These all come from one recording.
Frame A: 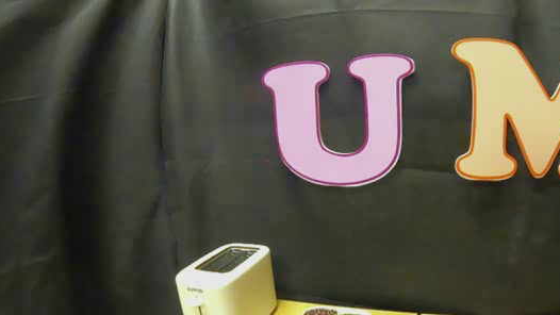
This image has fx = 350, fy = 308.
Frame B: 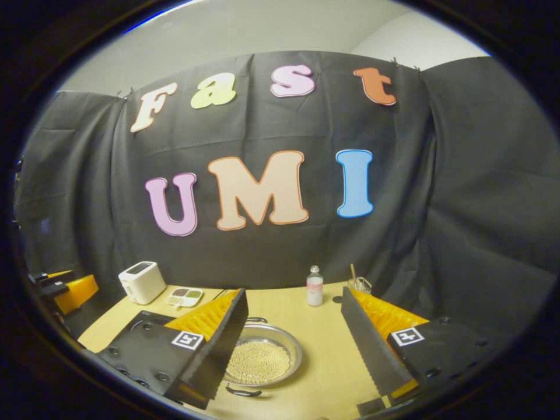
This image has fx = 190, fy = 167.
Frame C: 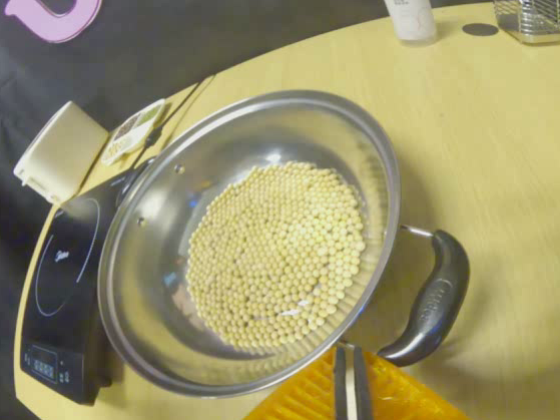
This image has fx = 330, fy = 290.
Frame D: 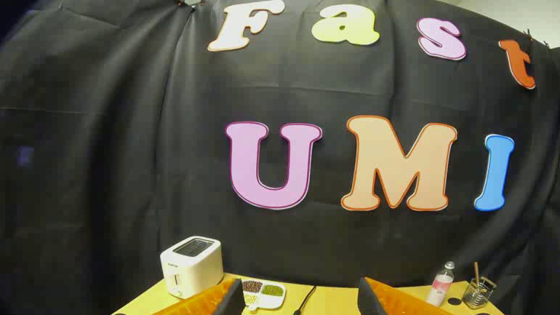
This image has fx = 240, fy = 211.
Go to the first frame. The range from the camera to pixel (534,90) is 19 inches.
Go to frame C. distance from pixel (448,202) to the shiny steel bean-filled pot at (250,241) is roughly 7 inches
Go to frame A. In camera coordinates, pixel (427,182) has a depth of 23 inches.
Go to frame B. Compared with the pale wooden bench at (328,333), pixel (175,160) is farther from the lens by 10 inches.
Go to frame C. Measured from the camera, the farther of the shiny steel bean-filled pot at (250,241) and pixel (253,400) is the shiny steel bean-filled pot at (250,241).
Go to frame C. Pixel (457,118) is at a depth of 11 inches.
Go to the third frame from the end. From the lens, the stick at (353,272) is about 25 inches away.
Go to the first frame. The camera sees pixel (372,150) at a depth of 25 inches.
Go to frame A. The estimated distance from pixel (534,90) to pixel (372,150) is 13 inches.
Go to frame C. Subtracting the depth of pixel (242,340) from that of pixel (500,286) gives -3 inches.
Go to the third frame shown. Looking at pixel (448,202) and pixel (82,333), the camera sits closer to pixel (448,202).
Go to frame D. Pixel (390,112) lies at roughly 24 inches from the camera.
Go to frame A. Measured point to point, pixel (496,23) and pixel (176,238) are 35 inches apart.
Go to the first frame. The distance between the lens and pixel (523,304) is 20 inches.
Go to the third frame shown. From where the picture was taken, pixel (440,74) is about 12 inches away.
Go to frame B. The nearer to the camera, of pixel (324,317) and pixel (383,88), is pixel (324,317).
